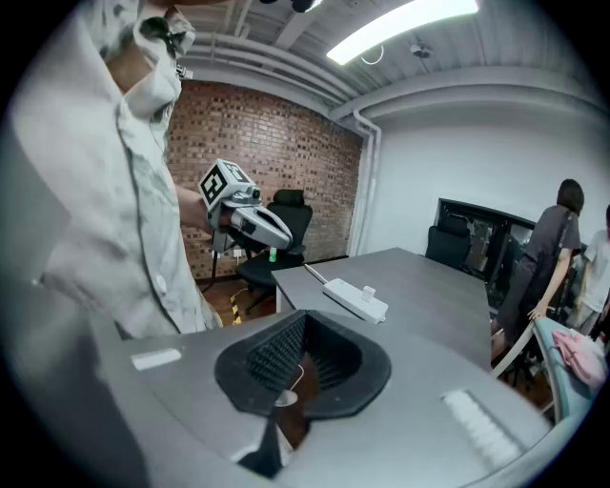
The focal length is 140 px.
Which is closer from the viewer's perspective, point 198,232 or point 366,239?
point 198,232

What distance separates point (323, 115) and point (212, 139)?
4.439 ft

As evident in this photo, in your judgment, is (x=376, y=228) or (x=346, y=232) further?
(x=346, y=232)

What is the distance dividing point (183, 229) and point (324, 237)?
1.688 metres

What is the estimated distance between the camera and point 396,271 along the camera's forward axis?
2.144 ft

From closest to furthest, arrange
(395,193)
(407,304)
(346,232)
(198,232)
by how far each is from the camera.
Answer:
(407,304) < (198,232) < (395,193) < (346,232)

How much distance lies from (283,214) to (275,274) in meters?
0.788

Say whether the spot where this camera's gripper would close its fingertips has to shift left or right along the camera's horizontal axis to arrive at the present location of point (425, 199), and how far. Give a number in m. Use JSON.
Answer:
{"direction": "right", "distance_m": 1.323}

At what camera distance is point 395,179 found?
1.560 m

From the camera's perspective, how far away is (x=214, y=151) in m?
1.048

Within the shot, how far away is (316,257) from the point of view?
207.0cm

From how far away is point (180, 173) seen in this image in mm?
947

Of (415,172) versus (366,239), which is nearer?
(415,172)

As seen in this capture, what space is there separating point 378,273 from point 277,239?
578mm

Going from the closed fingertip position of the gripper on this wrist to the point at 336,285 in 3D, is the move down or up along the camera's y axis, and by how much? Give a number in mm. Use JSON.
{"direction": "down", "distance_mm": 94}

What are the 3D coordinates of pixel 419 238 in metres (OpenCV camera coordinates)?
(1.275, -0.022, 1.373)

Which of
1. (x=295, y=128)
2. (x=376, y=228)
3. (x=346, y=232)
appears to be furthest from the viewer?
(x=346, y=232)

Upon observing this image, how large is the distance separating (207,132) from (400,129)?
2.191 m

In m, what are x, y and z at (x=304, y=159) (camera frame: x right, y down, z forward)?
(-0.020, -0.944, 1.544)

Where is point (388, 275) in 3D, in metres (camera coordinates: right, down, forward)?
(0.378, 0.162, 0.601)

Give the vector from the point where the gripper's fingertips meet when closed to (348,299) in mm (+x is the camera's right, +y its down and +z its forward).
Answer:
(128, 116, 280)

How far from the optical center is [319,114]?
1.460 m

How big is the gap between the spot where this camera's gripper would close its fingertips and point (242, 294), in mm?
1437

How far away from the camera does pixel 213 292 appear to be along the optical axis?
1271 millimetres

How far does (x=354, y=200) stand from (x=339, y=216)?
15.14 inches

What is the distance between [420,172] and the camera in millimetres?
1289

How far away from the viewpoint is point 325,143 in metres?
1.621
